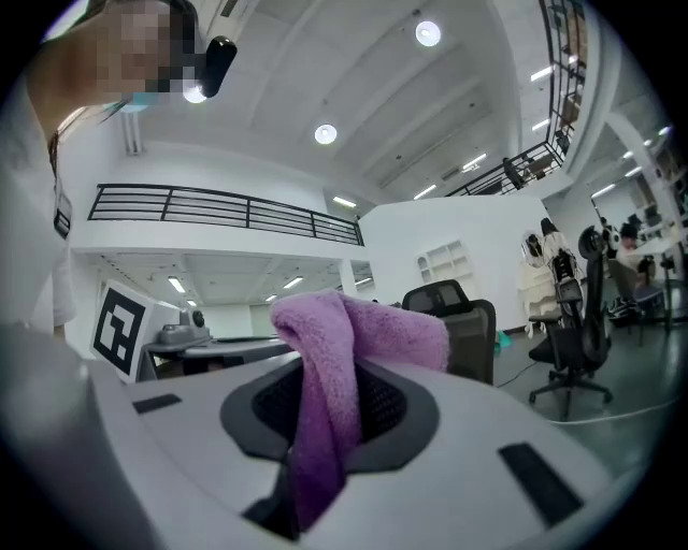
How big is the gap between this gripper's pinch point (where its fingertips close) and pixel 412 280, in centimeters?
342.0

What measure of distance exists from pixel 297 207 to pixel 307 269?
170.6cm

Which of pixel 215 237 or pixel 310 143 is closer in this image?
pixel 215 237

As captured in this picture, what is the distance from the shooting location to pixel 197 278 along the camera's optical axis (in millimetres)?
3308

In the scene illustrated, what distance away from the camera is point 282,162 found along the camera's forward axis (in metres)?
3.616

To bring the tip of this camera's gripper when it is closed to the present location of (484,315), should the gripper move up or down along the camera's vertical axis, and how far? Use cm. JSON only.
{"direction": "down", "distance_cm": 11.5}

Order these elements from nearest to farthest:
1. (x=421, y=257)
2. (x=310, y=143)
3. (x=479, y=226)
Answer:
(x=479, y=226), (x=421, y=257), (x=310, y=143)

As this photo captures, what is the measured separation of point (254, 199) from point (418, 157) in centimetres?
580.3

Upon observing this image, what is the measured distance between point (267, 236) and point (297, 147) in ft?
10.788

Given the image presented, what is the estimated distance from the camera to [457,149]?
426.7 centimetres

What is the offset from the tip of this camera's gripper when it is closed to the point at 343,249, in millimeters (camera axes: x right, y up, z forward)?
(156, 619, 3672)

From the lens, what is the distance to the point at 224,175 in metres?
2.785

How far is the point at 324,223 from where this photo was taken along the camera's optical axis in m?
3.946

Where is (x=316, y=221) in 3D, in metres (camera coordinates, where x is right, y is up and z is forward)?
(-0.498, 1.265, 3.821)

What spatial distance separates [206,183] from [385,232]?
4.112 metres

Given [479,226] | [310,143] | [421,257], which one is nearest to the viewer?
[479,226]

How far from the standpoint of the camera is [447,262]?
2607mm

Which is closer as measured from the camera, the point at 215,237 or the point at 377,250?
the point at 215,237

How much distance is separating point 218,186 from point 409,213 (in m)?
4.102

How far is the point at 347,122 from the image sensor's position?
11.862ft

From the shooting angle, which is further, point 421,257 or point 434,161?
point 434,161

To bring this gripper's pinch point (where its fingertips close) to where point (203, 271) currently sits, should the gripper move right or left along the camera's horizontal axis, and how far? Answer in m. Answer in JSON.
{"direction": "left", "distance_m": 2.988}

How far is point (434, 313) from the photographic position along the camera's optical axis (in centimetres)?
68.4

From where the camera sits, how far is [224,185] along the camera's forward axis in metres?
2.747

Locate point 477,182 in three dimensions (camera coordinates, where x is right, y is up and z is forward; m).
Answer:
(3.965, 2.590, 3.357)

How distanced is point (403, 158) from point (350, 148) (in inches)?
80.62

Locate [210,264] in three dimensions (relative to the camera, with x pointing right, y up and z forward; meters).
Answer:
(-2.632, 0.188, 2.871)
